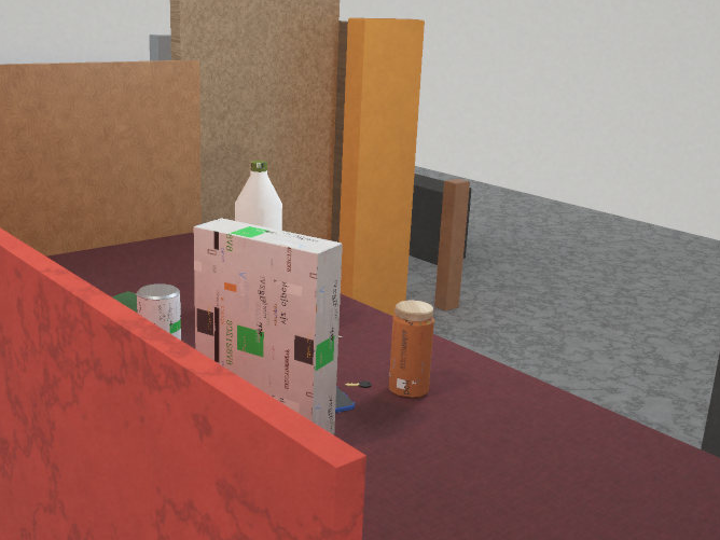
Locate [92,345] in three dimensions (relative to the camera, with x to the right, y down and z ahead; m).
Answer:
(-0.198, 0.056, 0.635)

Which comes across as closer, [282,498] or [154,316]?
[282,498]

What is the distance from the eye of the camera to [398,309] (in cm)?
135.5

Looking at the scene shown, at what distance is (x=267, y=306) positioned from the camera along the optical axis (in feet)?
3.864

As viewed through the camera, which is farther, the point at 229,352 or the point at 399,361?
the point at 399,361

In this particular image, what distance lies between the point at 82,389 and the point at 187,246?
1496 mm

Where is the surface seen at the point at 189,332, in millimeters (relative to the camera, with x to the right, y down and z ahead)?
(-319, 117, 1608)

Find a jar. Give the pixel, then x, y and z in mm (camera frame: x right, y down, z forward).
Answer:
[411,349], at (80, 125, 1356)

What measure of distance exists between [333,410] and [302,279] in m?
0.217

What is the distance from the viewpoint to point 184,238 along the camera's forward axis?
219.9 centimetres

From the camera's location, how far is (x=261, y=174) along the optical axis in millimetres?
1587

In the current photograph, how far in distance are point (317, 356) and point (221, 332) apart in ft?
0.520

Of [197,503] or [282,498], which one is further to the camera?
[197,503]

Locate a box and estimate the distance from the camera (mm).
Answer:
[271,312], 1177 mm

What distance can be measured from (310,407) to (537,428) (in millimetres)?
364

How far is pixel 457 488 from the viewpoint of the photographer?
3.743 feet

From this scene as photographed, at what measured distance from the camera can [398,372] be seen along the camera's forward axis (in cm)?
137.6

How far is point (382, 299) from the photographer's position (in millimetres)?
2962

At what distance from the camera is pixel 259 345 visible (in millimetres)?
1203
